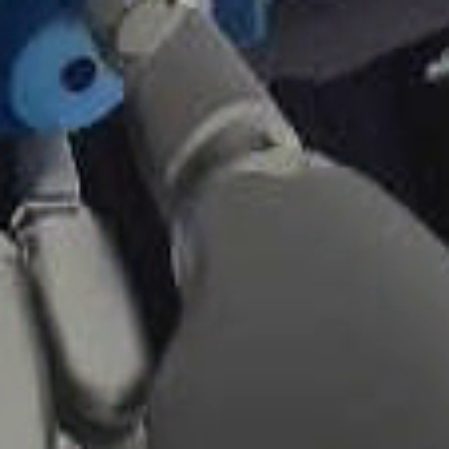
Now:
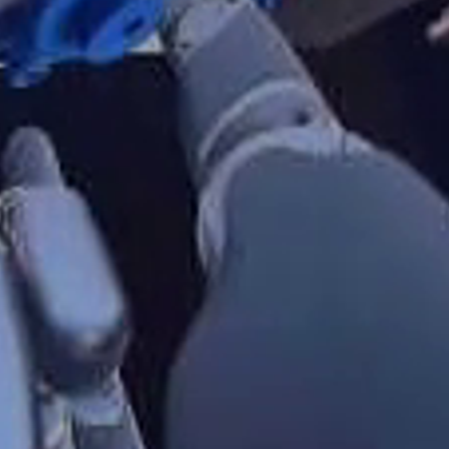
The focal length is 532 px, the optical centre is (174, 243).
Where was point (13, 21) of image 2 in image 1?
out of view
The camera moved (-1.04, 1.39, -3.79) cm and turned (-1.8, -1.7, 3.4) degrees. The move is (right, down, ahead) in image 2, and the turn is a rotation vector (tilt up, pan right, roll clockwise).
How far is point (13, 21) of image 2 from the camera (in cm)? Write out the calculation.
Match in image 1: out of view, so can't triangulate
Depth: about 17.6 cm
